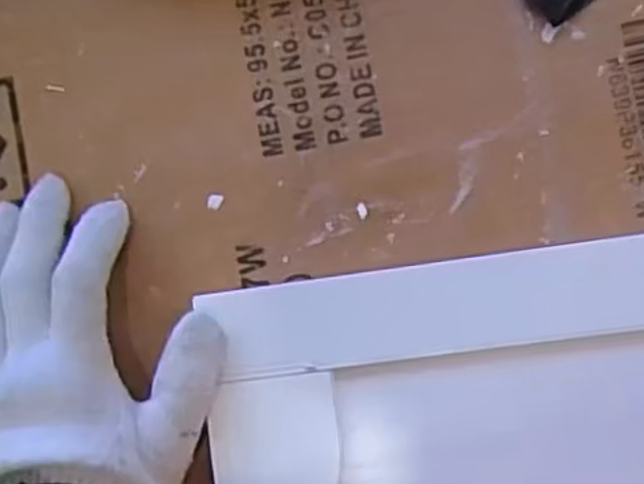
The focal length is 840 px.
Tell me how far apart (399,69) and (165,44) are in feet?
0.354

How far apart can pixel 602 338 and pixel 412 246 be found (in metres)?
0.093

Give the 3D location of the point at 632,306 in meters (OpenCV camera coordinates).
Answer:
(0.136, 0.028, 0.361)

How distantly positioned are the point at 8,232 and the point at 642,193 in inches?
11.10

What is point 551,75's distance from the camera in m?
0.366

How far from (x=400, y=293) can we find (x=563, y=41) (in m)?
0.132

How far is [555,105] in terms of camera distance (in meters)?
0.366

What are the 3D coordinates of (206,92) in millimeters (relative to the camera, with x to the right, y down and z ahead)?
(-53, -69, 388)

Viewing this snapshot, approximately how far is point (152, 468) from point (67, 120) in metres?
0.164

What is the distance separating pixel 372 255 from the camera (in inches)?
14.79

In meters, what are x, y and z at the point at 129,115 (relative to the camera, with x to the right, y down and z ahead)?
(-0.089, -0.059, 0.392)

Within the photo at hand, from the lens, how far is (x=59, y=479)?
354mm

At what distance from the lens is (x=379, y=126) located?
1.240 feet

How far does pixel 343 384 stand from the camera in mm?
371

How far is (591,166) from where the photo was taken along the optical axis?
364mm

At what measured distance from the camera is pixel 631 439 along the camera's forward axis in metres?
0.362

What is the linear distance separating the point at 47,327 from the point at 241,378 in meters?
0.086

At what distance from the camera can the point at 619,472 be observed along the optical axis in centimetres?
36.3
